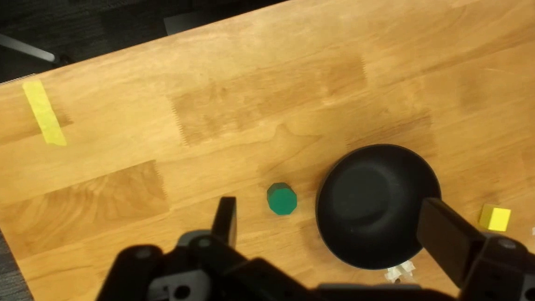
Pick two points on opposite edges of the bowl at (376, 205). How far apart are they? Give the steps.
True size ≈ 17.1 cm
Edges: (352, 265), (397, 145)
Apparent size = √((397 − 352)² + (265 − 145)²) = 128 px
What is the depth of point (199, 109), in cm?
47.4
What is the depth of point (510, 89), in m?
0.506
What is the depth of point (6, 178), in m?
0.475
